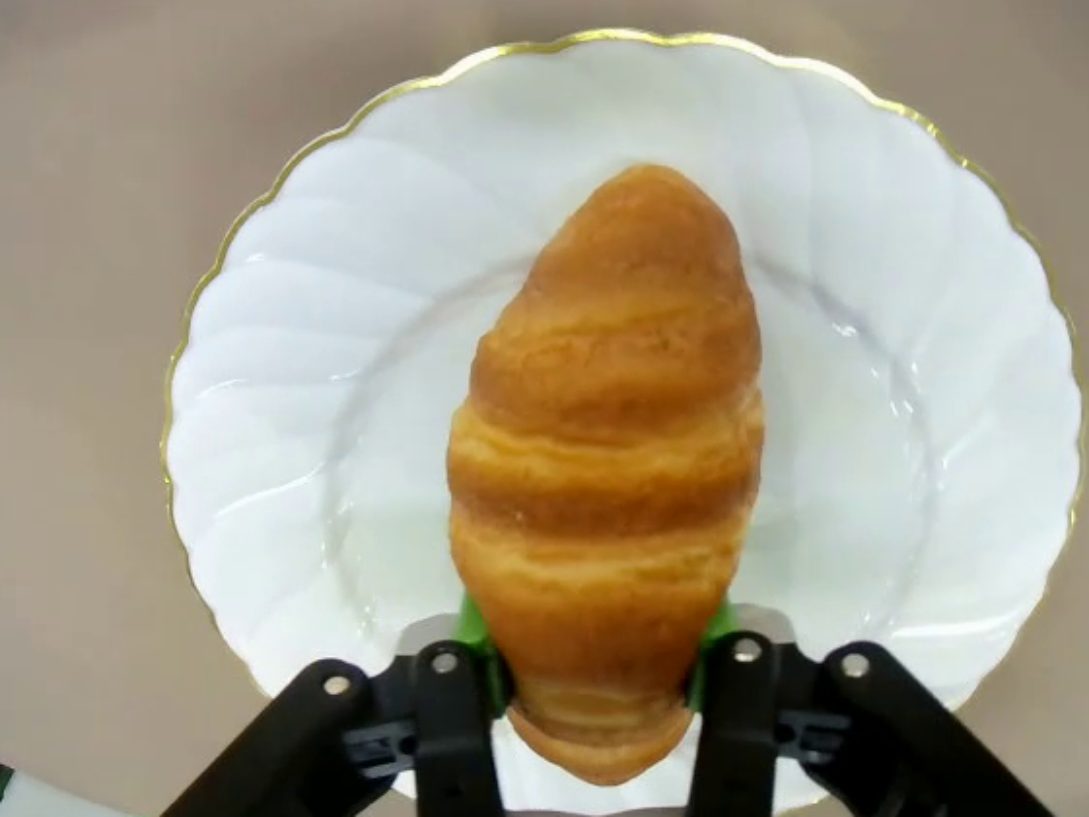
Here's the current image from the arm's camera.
[request] How much is the distance from the round white scalloped plate at pixel x=911, y=407 to the bread at pixel x=609, y=465?
1. 7.3 centimeters 2. 13.9 centimeters 3. 3.8 centimeters
[reply] 1.
[request] Ignore everything else; how wide is the bread?
1. 0.8 centimeters 2. 1.6 centimeters 3. 5.3 centimeters 4. 2.9 centimeters
[reply] 3.
[request] How far back from the lens is the bread?
1. 19.1 centimeters 2. 60.3 centimeters 3. 10.7 centimeters 4. 33.9 centimeters
[reply] 3.
[request] Estimate the camera's range to the round white scalloped plate.
1. 21.4 centimeters 2. 13.6 centimeters
[reply] 2.
